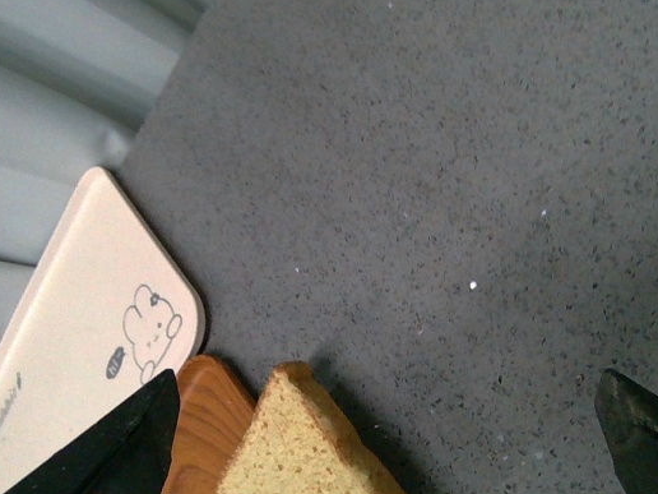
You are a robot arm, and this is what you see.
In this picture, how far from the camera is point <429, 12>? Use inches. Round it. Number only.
12
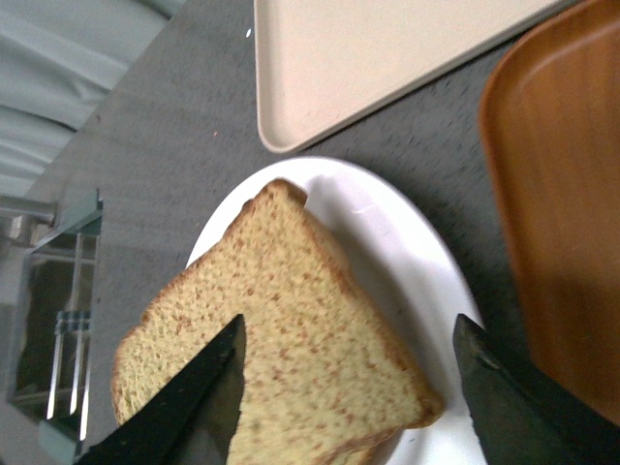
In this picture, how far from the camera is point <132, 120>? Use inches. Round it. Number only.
19
